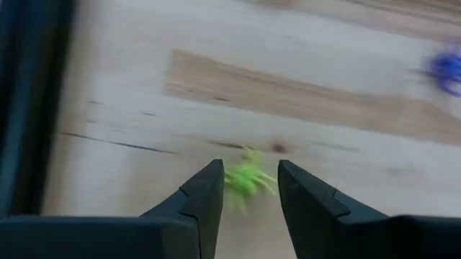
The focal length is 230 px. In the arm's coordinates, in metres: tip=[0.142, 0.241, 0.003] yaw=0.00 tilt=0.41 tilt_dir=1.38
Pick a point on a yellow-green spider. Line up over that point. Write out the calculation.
Yellow-green spider: at (248, 179)
Spot straight below the gripper: (248, 168)
Gap right in the picture ≈ -0.001 m
Gap up in the picture ≈ -0.006 m
Picture right, in the arm's axes = (cos(yaw), sin(yaw)) = (cos(0.00), sin(0.00)) = (1.000, 0.000)
Picture up, in the arm's axes = (-sin(yaw), cos(yaw)) = (0.000, 1.000)
Move = gap right × picture right + gap up × picture up = -0.001 × (1.000, 0.000) + (-0.006) × (0.000, 1.000) = (-0.001, -0.006) m
New position = tip + move = (0.142, 0.241) + (-0.001, -0.006) = (0.141, 0.235) m
Length of the move = √((-0.001)² + (-0.006)²) = 0.006 m
Already lined up (within 0.02 m)? 0.006 < 0.02, so yes
